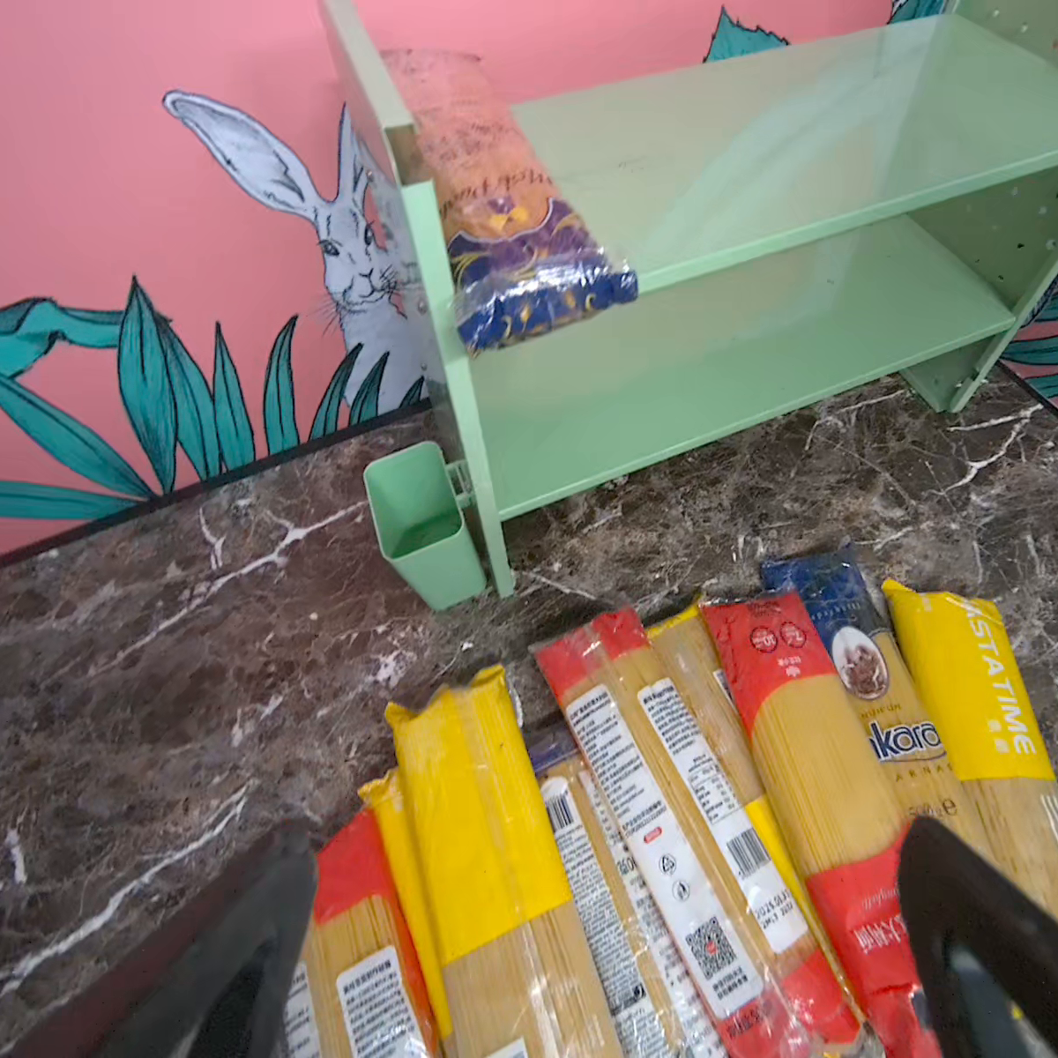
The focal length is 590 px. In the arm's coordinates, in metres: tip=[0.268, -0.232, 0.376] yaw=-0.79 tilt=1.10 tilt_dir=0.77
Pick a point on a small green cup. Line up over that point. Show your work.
Small green cup: at (421, 560)
Spot straight below the gripper: (589, 945)
Error right in the image ~ -0.121 m
Error up in the image ~ 0.216 m
Image right, in the arm's axes = (cos(yaw), sin(yaw)) = (cos(-0.79), sin(-0.79)) = (0.704, -0.710)
Image up, in the arm's axes = (-sin(yaw), cos(yaw)) = (0.710, 0.704)
Move = error right * image right + error up * image up = -0.121 * (0.704, -0.710) + 0.216 * (0.710, 0.704) = (0.068, 0.238) m
Target = tip + move = (0.268, -0.232) + (0.068, 0.238) = (0.336, 0.006) m
Length of the move = sqrt(0.068**2 + 0.238**2) = 0.248 m
Already lined up (within 0.02 m)? 0.248 >= 0.02, so no
